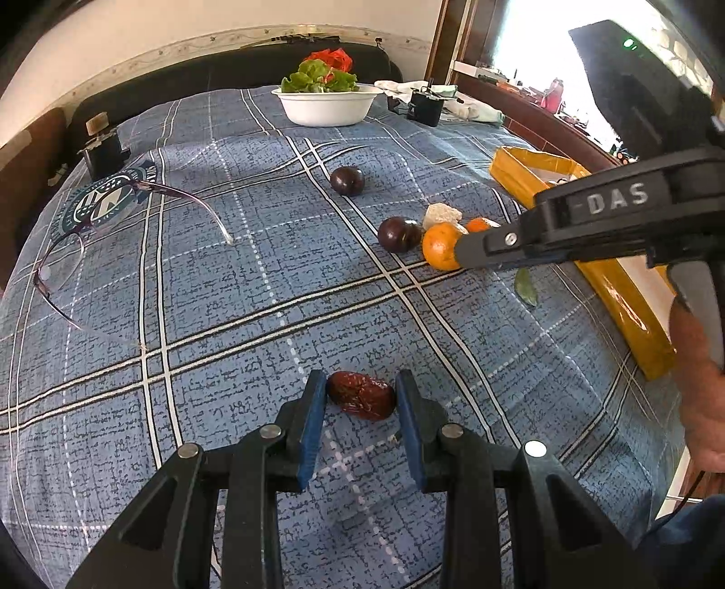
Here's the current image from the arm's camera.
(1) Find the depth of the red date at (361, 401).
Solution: 0.11 meters
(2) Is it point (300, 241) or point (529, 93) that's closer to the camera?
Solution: point (300, 241)
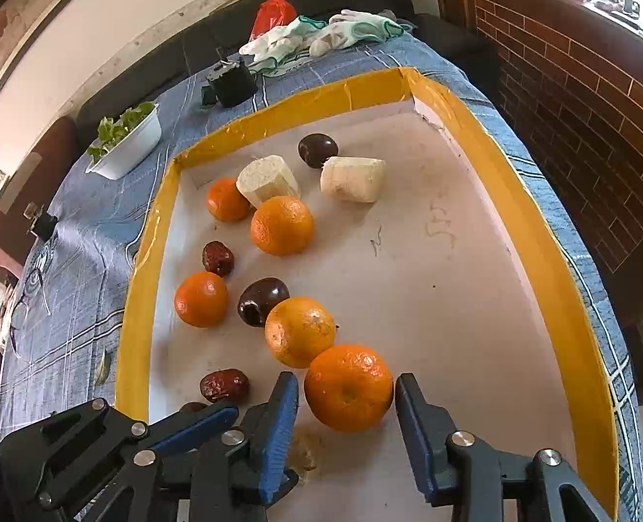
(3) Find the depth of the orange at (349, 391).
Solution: 0.10 meters
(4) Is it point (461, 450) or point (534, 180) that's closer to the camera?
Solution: point (461, 450)
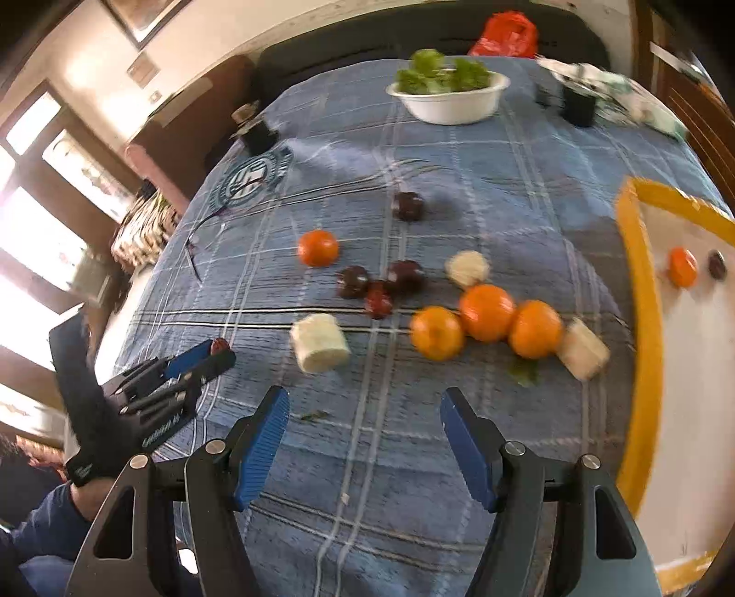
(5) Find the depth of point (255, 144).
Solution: 0.39 meters
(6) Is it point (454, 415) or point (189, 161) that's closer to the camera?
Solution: point (454, 415)
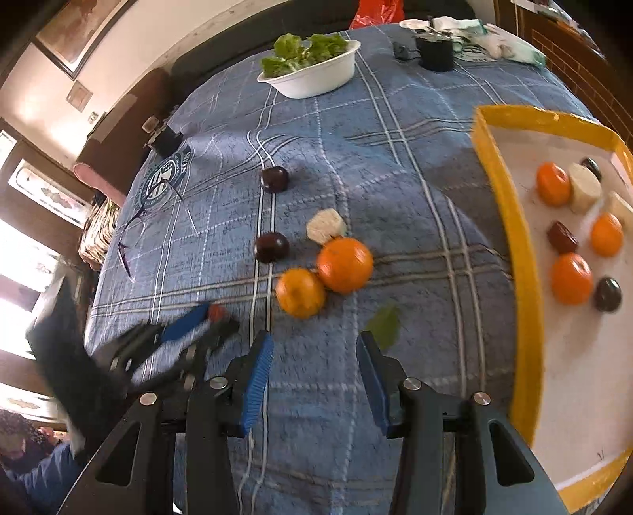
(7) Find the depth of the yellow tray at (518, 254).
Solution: 0.11 meters
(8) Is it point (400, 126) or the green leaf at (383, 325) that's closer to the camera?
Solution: the green leaf at (383, 325)
